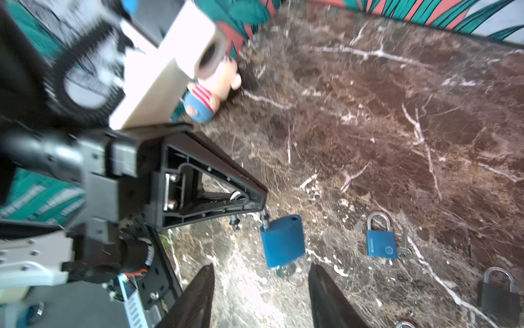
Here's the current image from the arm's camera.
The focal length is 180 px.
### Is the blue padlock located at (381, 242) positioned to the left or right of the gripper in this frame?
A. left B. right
B

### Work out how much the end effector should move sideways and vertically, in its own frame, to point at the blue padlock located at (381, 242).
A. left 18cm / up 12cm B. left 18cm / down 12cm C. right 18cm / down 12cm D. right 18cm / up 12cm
C

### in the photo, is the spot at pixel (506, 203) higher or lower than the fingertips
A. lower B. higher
B

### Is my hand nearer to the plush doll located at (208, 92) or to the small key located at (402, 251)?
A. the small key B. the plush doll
A

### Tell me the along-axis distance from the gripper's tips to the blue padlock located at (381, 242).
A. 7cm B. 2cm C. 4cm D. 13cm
D

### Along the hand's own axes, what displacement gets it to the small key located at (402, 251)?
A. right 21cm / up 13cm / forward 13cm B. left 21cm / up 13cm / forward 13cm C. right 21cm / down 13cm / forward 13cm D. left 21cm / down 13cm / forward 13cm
C

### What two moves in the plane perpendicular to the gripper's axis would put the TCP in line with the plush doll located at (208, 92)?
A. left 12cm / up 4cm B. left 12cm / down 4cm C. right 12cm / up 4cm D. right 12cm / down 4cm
A

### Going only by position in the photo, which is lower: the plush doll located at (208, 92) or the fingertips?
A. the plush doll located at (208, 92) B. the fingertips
B

